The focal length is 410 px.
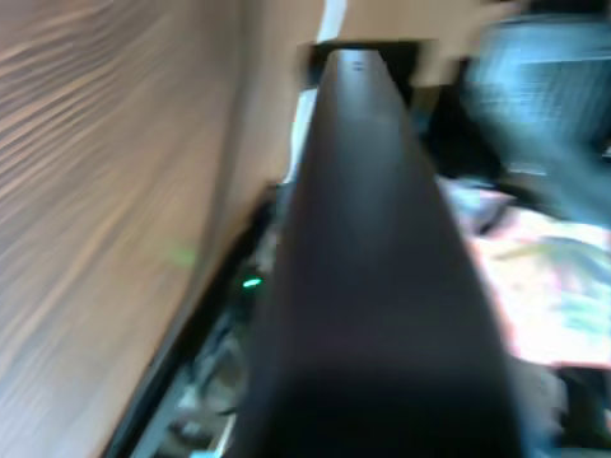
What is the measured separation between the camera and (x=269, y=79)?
0.37 m

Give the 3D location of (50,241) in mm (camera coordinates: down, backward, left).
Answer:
(5, -172, 104)

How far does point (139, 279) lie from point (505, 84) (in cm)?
23.1

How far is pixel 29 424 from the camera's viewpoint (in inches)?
8.07

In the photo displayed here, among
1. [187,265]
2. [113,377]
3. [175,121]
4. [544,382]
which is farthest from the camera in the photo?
[544,382]

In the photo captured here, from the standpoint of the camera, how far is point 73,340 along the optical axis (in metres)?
0.21

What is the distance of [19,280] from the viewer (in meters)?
0.16

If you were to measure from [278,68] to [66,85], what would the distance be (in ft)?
0.88

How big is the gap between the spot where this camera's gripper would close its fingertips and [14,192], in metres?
0.12

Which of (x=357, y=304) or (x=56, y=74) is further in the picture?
(x=56, y=74)

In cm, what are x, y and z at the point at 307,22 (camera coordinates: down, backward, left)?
(-21.4, -42.6, -0.2)

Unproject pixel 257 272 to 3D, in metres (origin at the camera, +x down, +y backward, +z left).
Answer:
(0.048, -0.459, 0.052)

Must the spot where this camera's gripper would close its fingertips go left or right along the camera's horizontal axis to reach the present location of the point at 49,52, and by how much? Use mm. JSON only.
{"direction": "left", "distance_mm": 86}

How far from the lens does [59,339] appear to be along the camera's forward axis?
20.3 cm

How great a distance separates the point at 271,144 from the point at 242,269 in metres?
0.14

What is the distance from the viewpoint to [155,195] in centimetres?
24.7

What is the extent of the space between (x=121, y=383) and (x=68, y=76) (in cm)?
23.0

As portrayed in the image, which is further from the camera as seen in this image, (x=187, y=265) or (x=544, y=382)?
(x=544, y=382)

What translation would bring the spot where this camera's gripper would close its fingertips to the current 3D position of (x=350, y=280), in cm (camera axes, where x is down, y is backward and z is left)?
(-2.8, 4.5, -0.4)

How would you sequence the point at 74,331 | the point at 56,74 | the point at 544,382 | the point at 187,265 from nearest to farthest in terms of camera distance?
the point at 56,74 < the point at 74,331 < the point at 187,265 < the point at 544,382

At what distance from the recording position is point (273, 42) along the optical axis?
0.35m

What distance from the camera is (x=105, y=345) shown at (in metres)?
0.25

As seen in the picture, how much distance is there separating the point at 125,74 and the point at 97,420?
231 mm

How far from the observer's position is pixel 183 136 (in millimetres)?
254

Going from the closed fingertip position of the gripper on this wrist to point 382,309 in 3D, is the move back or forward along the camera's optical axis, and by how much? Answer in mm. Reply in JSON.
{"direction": "back", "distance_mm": 48}

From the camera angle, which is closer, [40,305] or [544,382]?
[40,305]

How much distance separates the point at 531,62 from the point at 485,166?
0.290 ft
